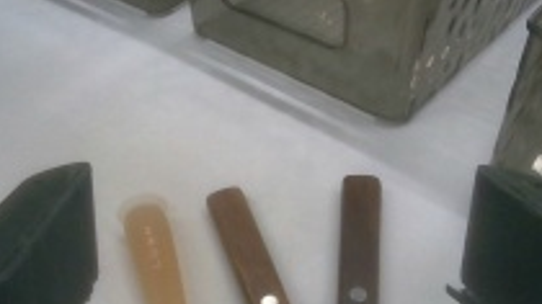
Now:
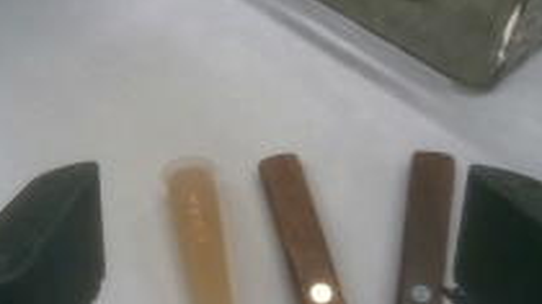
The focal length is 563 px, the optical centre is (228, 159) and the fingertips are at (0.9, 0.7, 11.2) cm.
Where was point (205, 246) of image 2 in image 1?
[161, 271]
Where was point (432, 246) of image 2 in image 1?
[364, 254]
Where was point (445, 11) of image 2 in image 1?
[361, 57]
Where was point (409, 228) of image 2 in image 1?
[343, 240]
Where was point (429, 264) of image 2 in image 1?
[364, 269]
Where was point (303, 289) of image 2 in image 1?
[253, 302]
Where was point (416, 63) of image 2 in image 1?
[341, 104]
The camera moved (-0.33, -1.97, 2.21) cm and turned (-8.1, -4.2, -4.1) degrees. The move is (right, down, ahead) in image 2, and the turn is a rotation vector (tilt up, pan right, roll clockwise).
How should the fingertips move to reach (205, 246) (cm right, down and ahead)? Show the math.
Same point in image 1: (161, 271)
Lens distortion: small
Corrected for the turn = (161, 271) rotated by (8.1, 4.2, 4.1) degrees = (199, 186)
Disparity in y = 186 − 246 = -60 px
Pixels from centre = 186 − 159 = 27 px
Depth = (focal length × move down − pixels from centre × move ahead) ÷ disparity = (563 × (-1.97) − 27 × 2.21) ÷ (-60) = (-1109.11 − 59.67) ÷ (-60) = -1168.78 ÷ (-60) = 19.5 cm
Right of the camera = (x − centre x) × depth ÷ focal length = (205 − 228) × 19.5 ÷ 563 = -0.8 cm
Down from the camera = (y − centre y) × depth ÷ focal length = (246 − 159) × 19.5 ÷ 563 = 3.0 cm
Offset = (right, down, depth) − fingertips = (-0.8, 3.0, 19.5) − (0.9, 0.7, 11.2) = (-1.7, 2.3, 8.3) cm
Would closing now pinch that exact spot? no
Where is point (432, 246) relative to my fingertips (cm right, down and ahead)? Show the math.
Same point in image 1: (364, 254)
Lens distortion: small
Corrected for the turn = (364, 254) rotated by (8.1, 4.2, 4.1) degrees = (402, 186)
Disparity in y = 186 − 246 = -60 px
Pixels from centre = 186 − 159 = 27 px
Depth = (focal length × move down − pixels from centre × move ahead) ÷ disparity = (563 × (-1.97) − 27 × 2.21) ÷ (-60) = (-1109.11 − 59.67) ÷ (-60) = -1168.78 ÷ (-60) = 19.5 cm
Right of the camera = (x − centre x) × depth ÷ focal length = (432 − 228) × 19.5 ÷ 563 = 7.1 cm
Down from the camera = (y − centre y) × depth ÷ focal length = (246 − 159) × 19.5 ÷ 563 = 3.0 cm
Offset = (right, down, depth) − fingertips = (7.1, 3.0, 19.5) − (0.9, 0.7, 11.2) = (6.2, 2.3, 8.3) cm
Would closing now pinch that exact spot? no
